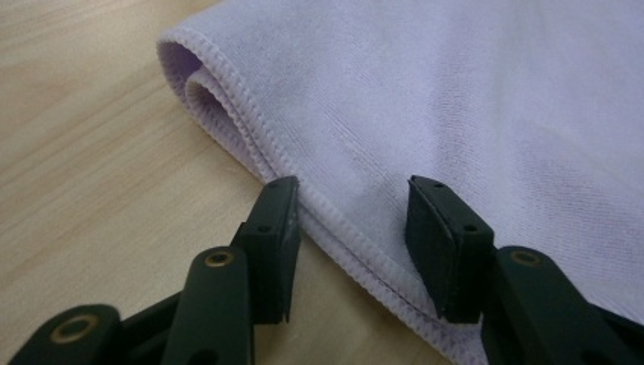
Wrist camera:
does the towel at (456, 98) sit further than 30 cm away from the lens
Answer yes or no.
No.
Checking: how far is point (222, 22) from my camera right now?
Looks like 9.4 cm.
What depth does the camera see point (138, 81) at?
About 12.7 cm from the camera.
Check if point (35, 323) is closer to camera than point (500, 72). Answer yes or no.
Yes.
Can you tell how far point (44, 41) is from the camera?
About 12.6 cm.
